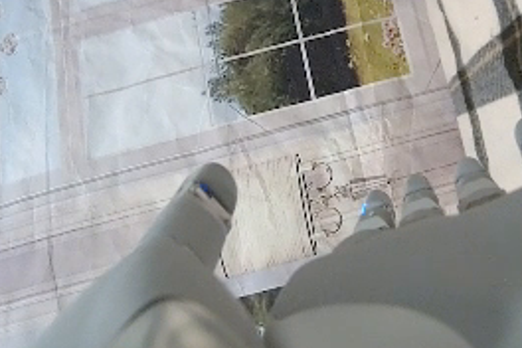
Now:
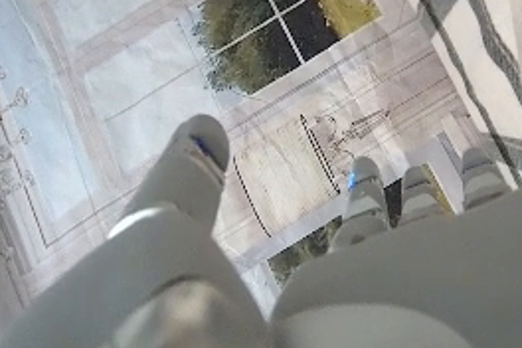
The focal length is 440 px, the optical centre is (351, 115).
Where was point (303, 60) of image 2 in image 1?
[314, 95]
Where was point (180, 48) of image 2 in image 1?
[189, 43]
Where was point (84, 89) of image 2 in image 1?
[75, 56]
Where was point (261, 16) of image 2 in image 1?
[283, 36]
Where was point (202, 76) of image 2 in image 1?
[204, 79]
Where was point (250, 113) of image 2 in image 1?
[242, 135]
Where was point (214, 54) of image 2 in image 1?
[222, 60]
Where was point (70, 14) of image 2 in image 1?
out of view
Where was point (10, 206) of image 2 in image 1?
out of view
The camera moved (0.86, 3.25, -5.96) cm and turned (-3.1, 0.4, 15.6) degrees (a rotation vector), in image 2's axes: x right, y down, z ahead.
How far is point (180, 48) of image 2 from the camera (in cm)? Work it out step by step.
Match in image 1: (189, 43)
Lens distortion: small, but non-square pixels can throw off triangulation
Estimated depth: about 62.3 cm
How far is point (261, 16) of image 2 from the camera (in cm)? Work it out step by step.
Match in image 1: (283, 36)
Lens distortion: small, but non-square pixels can throw off triangulation
Estimated depth: about 61.8 cm
